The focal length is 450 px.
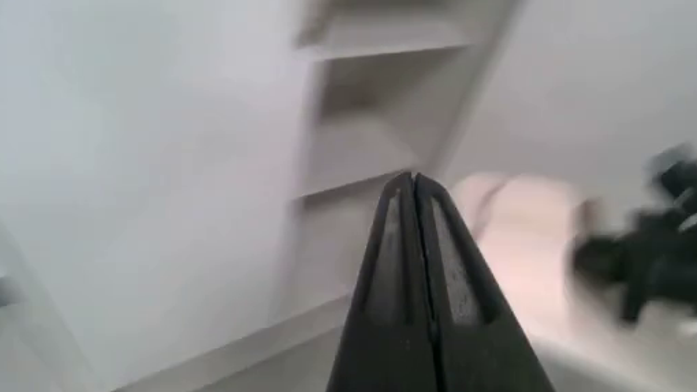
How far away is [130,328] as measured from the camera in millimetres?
478

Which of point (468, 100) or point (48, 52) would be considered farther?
point (468, 100)

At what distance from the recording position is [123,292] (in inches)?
17.35

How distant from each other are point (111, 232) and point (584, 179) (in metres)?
0.493

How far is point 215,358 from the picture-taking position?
0.640 meters

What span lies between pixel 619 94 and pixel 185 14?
41.2cm

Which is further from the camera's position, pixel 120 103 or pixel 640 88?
pixel 640 88

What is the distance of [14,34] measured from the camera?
0.882 feet

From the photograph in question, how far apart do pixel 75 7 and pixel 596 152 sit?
490 mm

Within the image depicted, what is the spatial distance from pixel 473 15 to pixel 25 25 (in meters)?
0.417

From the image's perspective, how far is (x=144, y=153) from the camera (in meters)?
0.363

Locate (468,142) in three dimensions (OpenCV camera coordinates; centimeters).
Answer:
(15.7, -7.0, 57.9)

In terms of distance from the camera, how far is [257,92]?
0.392 metres

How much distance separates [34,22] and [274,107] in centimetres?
18.2

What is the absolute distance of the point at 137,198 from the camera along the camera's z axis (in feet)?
1.263

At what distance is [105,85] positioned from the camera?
315mm

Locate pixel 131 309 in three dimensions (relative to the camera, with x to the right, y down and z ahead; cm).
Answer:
(-21.8, 11.5, 46.2)

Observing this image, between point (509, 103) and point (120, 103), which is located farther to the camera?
point (509, 103)

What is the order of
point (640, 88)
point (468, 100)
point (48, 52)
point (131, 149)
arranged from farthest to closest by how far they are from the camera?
point (468, 100), point (640, 88), point (131, 149), point (48, 52)

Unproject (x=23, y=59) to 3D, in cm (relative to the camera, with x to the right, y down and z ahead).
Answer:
(-19.2, -8.1, 27.8)

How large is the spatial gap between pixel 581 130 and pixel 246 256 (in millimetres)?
404

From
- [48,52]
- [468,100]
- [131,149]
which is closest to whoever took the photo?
[48,52]

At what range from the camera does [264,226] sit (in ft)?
1.655
